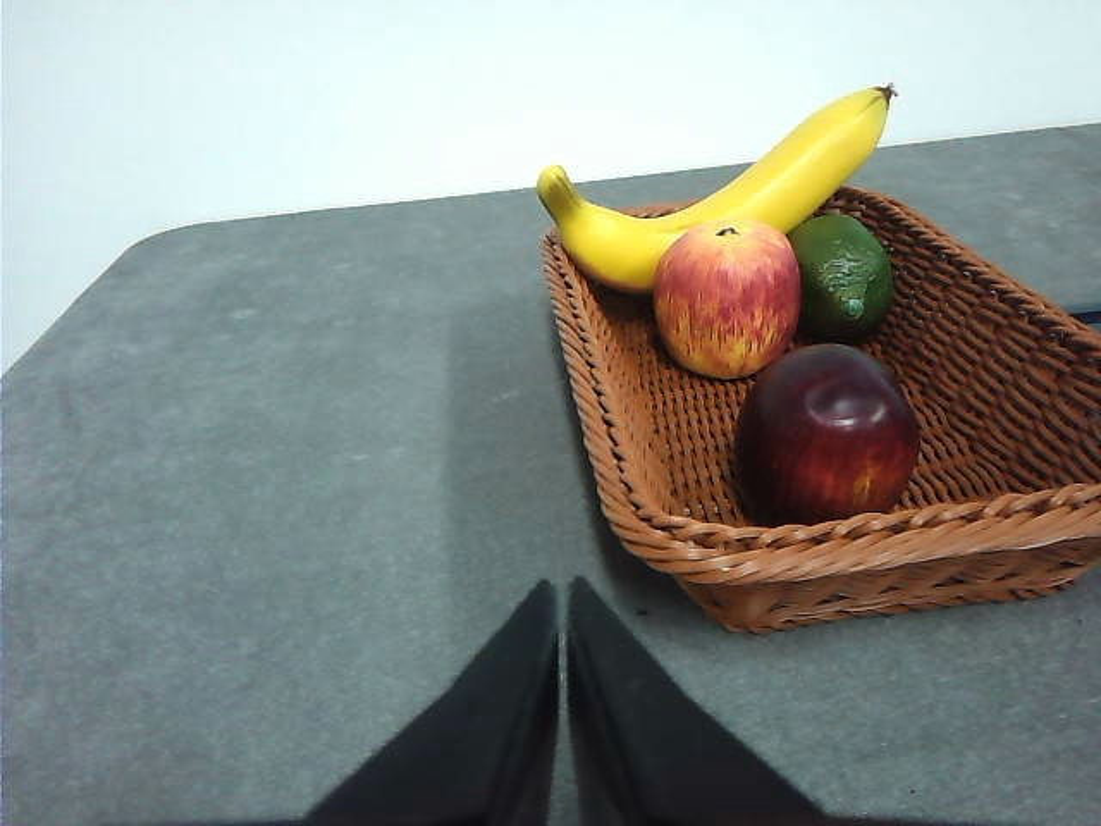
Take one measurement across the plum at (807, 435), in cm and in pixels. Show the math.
Real span ≈ 6.1 cm
Edges: (737, 448), (913, 416)
Apparent span = √((913 − 737)² + (448 − 416)²) = 179 px
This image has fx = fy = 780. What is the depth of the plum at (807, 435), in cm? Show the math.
Distance = focal length × real span ÷ apparent span = 780 × 6.1 ÷ 179 = 26.6 cm
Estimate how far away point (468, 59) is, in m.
0.642
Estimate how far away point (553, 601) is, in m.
0.112
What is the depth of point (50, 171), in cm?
64.4
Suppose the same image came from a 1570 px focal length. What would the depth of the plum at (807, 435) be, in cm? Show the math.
Distance = focal length × real span ÷ apparent span = 1570 × 6.1 ÷ 179 = 53.5 cm
